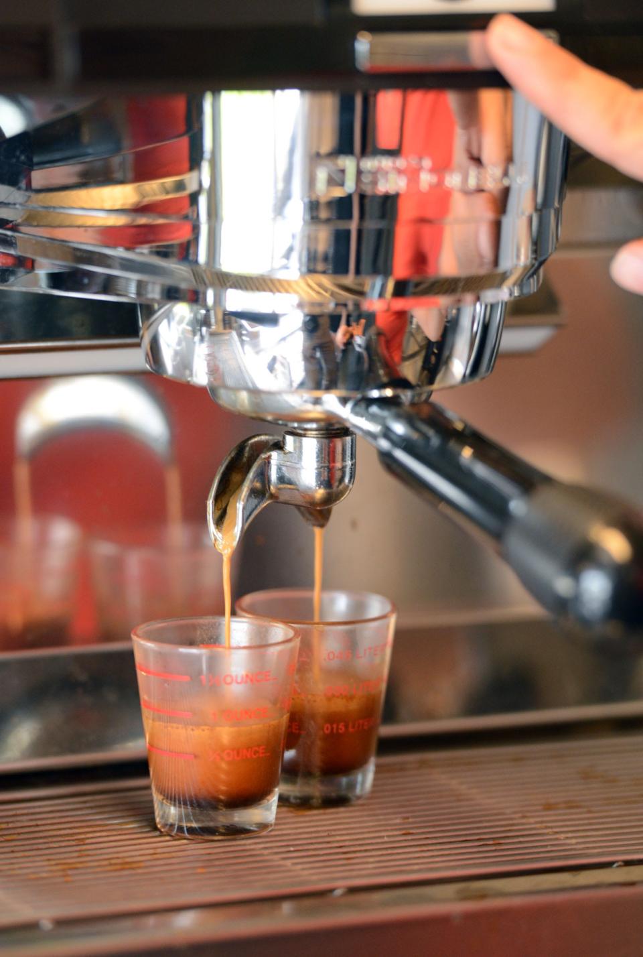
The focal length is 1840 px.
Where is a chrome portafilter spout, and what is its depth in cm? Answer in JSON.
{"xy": [280, 480], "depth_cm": 52.5}
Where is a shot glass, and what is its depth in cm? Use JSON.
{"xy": [214, 720], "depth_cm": 53.2}
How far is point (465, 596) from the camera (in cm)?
64.2
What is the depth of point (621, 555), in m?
0.402
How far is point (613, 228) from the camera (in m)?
0.618
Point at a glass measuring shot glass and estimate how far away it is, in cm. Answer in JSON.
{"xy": [332, 690], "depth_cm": 56.2}
